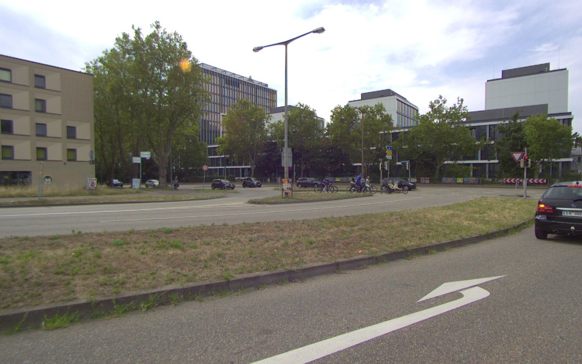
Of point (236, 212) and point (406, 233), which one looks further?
point (236, 212)

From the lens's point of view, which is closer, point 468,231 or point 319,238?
point 319,238

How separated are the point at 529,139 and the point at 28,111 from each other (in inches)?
2421

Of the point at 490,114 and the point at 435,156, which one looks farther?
the point at 490,114

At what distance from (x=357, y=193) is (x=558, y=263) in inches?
769

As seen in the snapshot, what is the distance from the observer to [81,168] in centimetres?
4233

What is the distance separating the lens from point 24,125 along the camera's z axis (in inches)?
1480

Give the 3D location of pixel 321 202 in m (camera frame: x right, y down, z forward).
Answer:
(1.79, 1.13, 19.11)

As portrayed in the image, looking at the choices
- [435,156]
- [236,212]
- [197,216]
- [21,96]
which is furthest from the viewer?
[435,156]

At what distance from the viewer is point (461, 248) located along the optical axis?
7.56 metres

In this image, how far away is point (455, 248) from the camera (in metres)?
7.71

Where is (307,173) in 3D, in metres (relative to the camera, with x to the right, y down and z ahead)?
(3.20, -1.56, 64.27)

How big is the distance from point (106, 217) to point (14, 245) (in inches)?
235

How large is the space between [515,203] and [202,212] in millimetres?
16028

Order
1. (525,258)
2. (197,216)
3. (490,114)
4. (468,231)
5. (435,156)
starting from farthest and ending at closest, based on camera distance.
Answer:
(490,114)
(435,156)
(197,216)
(468,231)
(525,258)

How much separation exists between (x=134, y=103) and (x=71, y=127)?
389 inches

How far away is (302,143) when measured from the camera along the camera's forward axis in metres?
57.8

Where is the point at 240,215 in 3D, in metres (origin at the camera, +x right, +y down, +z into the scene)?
(-1.82, 1.15, 11.70)

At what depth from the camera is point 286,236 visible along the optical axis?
7.13 m

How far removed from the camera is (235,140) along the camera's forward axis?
66.4 m

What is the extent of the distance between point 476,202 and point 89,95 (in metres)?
46.4

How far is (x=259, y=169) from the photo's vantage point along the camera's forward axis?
66.8 metres

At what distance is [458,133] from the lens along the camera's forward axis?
44.9 meters
